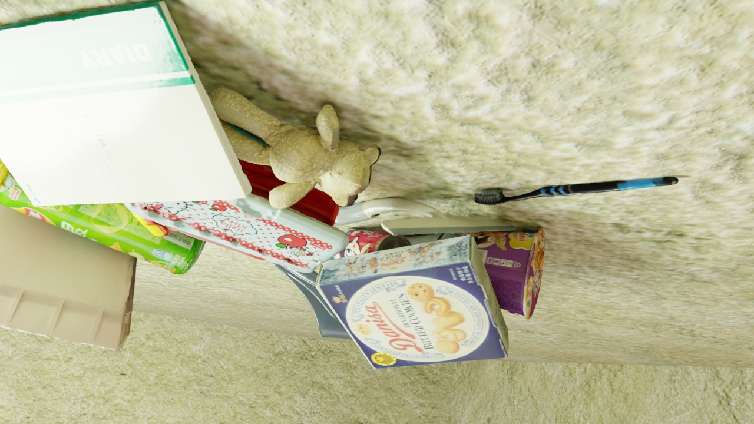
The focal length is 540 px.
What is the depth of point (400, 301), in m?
0.621
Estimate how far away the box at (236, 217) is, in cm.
49.9
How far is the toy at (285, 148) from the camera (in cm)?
45.1
